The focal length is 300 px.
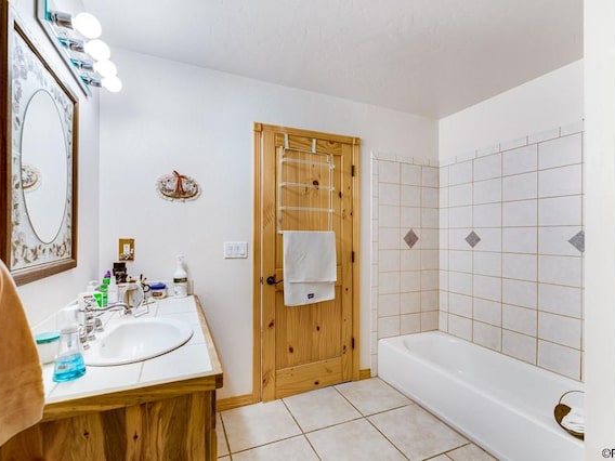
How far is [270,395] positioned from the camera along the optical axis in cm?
220

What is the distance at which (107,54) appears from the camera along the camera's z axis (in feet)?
4.49

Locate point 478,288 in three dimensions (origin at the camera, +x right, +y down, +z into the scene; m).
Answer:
(1.41, 0.48, 2.54)

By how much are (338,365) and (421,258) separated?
121 centimetres

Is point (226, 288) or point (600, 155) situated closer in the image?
point (600, 155)

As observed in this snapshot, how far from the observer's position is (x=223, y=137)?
2.09 m

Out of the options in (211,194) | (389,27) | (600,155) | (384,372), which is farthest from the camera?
(384,372)

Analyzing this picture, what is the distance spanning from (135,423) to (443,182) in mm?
2863

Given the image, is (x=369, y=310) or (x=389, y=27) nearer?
(x=389, y=27)

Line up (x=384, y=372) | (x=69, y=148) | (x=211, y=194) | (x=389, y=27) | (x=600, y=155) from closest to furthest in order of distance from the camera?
(x=600, y=155), (x=69, y=148), (x=389, y=27), (x=211, y=194), (x=384, y=372)

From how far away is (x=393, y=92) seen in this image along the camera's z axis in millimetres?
2379

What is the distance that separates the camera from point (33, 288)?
1034mm

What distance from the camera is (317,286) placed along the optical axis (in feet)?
7.54

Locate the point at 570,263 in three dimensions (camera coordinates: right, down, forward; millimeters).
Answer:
(1686, 212, 1981)

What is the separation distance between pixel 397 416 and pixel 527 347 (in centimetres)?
105

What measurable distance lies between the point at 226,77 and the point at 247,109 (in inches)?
10.0

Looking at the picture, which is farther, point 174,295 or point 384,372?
point 384,372

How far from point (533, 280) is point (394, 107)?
172 cm

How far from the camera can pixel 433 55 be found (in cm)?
191

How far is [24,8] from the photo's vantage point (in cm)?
96

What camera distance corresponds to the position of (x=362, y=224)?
254 centimetres

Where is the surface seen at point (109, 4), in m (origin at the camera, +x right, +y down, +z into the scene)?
(-0.98, -1.12, 1.47)

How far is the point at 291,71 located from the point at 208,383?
1.97 metres
